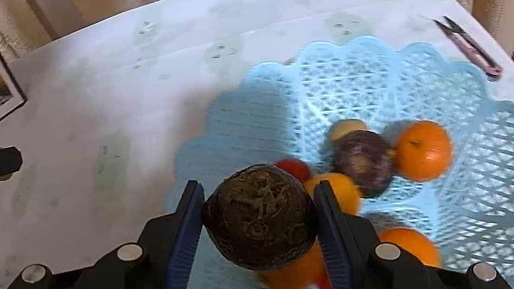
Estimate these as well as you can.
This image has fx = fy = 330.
Query: How much is the width of the dark brown fruit @ (x=258, y=217)?
Result: A gripper closing on the dark brown fruit @ (x=258, y=217) needs an opening of about 1.4 inches.
